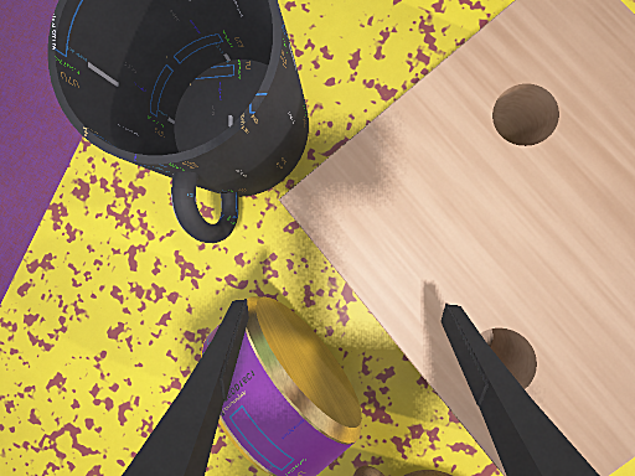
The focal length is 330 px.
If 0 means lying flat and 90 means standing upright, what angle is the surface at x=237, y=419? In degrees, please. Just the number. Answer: 9
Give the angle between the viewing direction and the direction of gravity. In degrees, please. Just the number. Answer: 6
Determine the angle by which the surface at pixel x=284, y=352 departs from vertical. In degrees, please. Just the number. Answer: 0
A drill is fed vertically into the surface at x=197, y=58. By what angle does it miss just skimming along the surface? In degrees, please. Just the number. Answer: 2
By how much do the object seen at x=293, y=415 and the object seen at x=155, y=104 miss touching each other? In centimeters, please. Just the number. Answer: 3.3
